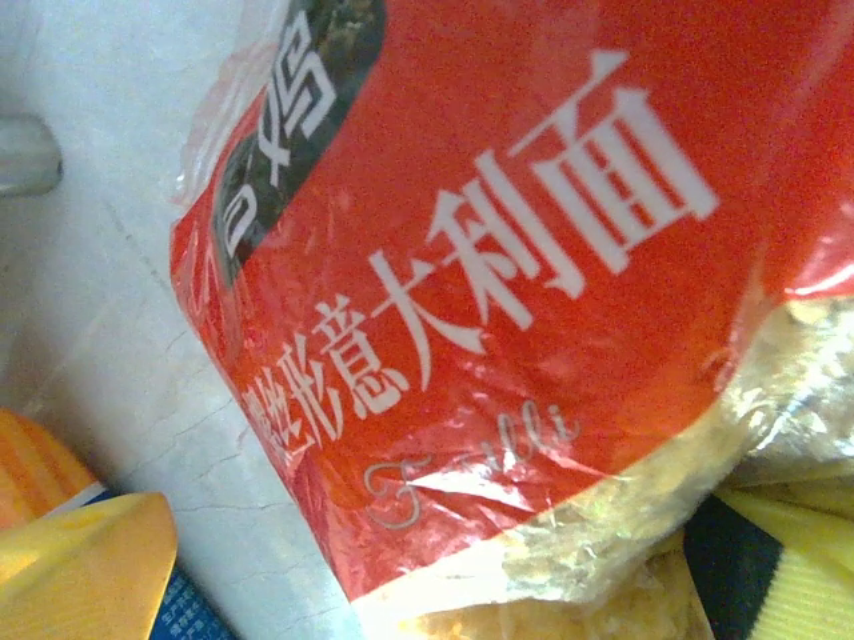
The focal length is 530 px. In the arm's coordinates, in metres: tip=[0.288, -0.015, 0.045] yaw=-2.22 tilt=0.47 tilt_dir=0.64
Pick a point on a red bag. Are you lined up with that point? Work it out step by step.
Red bag: at (534, 266)
Going straight down, the gripper lands at: (429, 519)
Offset right in the picture ≈ 0.021 m
Offset up in the picture ≈ 0.051 m
Picture right, in the arm's axes = (cos(yaw), sin(yaw)) = (cos(-2.22), sin(-2.22)) = (-0.605, -0.797)
Picture up, in the arm's axes = (-sin(yaw), cos(yaw)) = (0.797, -0.605)
Move = offset right × picture right + offset up × picture up = 0.021 × (-0.605, -0.797) + 0.051 × (0.797, -0.605) = (0.028, -0.048) m
Goal = tip + move = (0.288, -0.015) + (0.028, -0.048) = (0.316, -0.063) m
Distance to move = √(0.028² + (-0.048)²) = 0.056 m
Lined up (within 0.02 m)? 0.056 ≥ 0.02, so no
